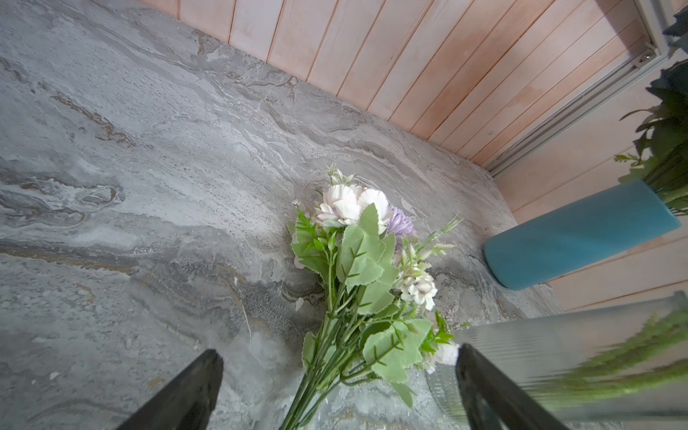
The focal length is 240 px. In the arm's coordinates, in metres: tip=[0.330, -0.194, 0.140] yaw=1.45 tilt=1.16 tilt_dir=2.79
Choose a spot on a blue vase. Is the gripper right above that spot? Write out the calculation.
Blue vase: at (622, 217)
Where the gripper would land: (254, 388)
Error right in the image ≈ 0.400 m
Error up in the image ≈ 0.175 m
Image right, in the arm's axes = (cos(yaw), sin(yaw)) = (cos(1.45), sin(1.45)) = (0.121, 0.993)
Image up, in the arm's axes = (-sin(yaw), cos(yaw)) = (-0.993, 0.121)
Move = error right * image right + error up * image up = 0.400 * (0.121, 0.993) + 0.175 * (-0.993, 0.121) = (-0.125, 0.418) m
Target = tip + move = (0.330, -0.194) + (-0.125, 0.418) = (0.205, 0.224) m
Length of the move = sqrt((-0.125)^2 + 0.418^2) = 0.436 m
Lined up (within 0.02 m)? 0.436 >= 0.02, so no
